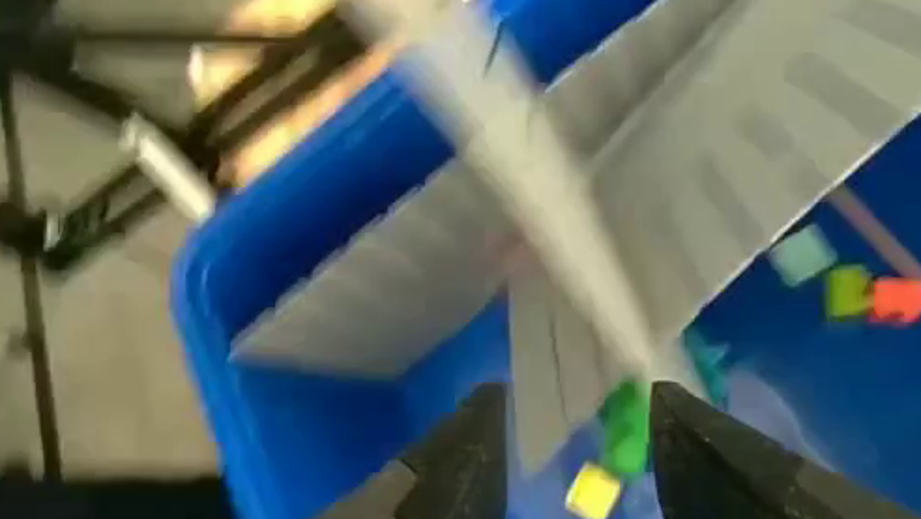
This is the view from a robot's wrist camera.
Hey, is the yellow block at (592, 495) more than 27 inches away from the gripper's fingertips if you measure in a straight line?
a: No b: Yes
a: No
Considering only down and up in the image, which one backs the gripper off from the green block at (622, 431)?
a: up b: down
a: up
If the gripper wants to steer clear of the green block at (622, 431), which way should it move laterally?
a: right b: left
b: left
